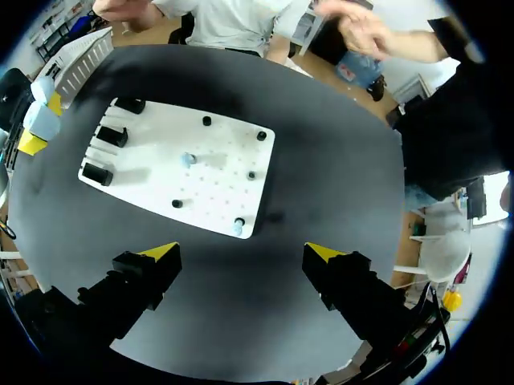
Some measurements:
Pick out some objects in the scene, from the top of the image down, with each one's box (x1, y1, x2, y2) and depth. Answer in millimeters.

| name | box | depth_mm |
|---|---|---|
| large blue water bottle | [336, 51, 383, 89] | 1105 |
| white pegboard | [79, 99, 275, 239] | 213 |

